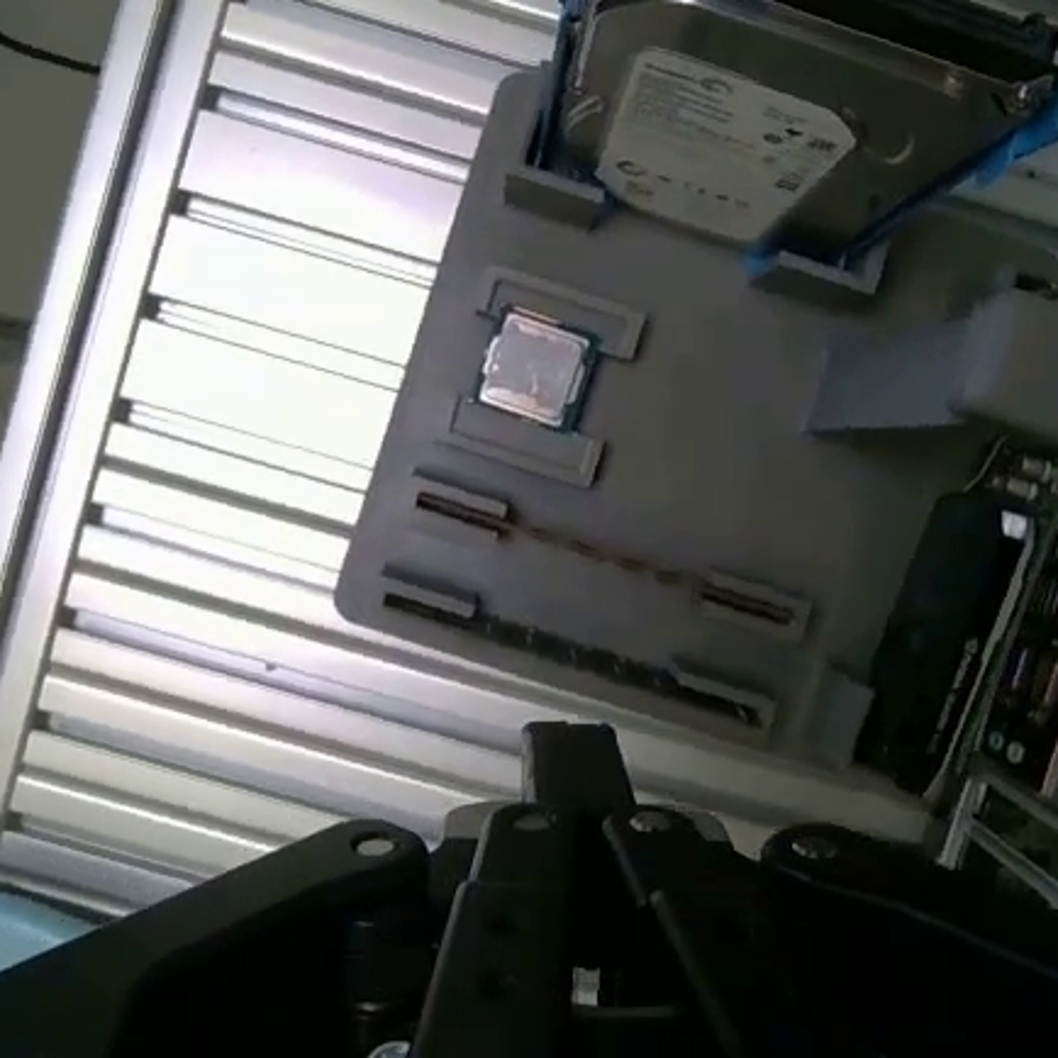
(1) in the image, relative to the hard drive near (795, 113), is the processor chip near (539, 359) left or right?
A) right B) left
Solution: B
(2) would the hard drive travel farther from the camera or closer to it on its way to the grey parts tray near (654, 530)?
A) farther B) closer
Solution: A
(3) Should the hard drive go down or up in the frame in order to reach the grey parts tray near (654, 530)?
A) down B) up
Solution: A
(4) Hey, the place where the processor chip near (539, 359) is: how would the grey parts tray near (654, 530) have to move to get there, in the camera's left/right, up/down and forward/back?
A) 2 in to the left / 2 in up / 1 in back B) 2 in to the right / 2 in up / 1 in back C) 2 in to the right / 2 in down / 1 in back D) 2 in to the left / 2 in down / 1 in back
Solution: A
